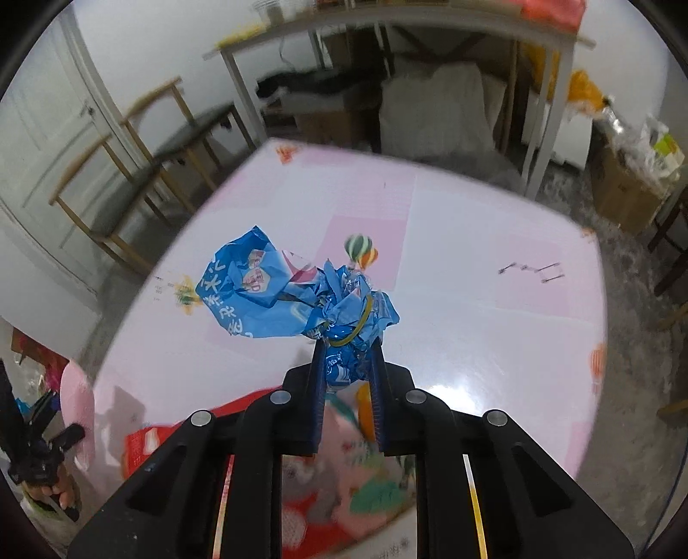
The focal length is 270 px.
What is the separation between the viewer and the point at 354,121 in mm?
877

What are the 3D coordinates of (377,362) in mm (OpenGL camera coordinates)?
(9, -29, -92)

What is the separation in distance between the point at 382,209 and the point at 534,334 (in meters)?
0.233

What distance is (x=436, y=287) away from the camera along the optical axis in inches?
10.18

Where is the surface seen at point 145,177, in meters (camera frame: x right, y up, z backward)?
(-0.839, 0.431, -0.773)

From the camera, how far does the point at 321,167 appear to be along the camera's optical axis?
406 millimetres

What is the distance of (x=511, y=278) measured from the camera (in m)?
0.249

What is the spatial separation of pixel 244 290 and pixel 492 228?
299mm

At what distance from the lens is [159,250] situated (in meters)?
1.068

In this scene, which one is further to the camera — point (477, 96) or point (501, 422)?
point (477, 96)

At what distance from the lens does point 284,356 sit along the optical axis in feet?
0.796

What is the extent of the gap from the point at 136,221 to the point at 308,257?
5.052 feet

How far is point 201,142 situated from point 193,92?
0.436 meters

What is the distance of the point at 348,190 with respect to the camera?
36.0 cm

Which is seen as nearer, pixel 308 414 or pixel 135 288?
pixel 308 414

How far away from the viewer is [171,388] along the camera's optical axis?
0.235 meters

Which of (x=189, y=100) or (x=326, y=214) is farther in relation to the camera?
(x=189, y=100)

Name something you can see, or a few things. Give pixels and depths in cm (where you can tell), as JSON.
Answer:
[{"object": "white door", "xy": [38, 142]}, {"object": "table", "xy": [473, 310], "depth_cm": 23.9}, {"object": "yellow-green rubber band", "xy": [366, 314]}]
